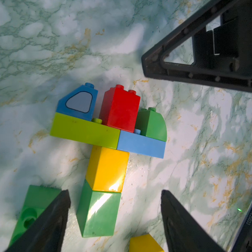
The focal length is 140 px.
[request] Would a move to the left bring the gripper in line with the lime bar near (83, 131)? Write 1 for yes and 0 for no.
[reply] 1
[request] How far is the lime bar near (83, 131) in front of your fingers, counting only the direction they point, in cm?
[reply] The lime bar near (83, 131) is 5.0 cm ahead.
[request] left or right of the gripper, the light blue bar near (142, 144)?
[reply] Should be right.
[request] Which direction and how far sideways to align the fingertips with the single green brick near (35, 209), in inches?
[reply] Close to 2.2 in left.
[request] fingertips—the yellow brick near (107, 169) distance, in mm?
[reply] Close to 46 mm.
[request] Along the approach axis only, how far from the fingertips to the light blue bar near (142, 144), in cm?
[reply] Still 6.7 cm.
